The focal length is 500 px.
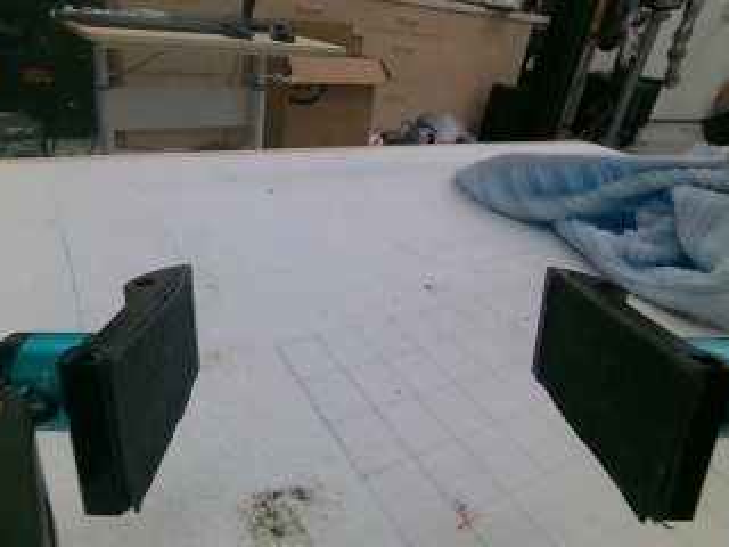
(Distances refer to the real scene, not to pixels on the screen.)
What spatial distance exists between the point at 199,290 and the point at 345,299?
0.072 meters

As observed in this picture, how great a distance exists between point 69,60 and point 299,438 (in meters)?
2.112

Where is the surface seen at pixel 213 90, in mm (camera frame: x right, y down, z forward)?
(-591, -715, 1877)

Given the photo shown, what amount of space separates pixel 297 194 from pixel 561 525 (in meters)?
0.276

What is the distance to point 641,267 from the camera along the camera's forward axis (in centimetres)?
32.4

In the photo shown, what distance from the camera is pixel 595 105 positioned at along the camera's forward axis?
3.295 meters

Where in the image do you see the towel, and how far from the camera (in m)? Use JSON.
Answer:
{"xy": [657, 229], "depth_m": 0.337}

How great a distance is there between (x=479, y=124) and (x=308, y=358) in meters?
3.020

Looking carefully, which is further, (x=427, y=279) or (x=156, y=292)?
(x=427, y=279)

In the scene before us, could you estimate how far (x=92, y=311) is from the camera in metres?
0.208

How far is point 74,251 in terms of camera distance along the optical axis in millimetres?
248

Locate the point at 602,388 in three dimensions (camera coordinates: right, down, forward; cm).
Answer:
(3.9, 1.9, 8.4)

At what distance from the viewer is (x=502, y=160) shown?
40.1 centimetres

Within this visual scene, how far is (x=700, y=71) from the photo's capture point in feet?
12.756

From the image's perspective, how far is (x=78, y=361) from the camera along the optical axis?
61 millimetres

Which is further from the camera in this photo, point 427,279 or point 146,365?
point 427,279

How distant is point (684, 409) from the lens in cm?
6.7

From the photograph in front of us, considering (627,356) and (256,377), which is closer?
(627,356)
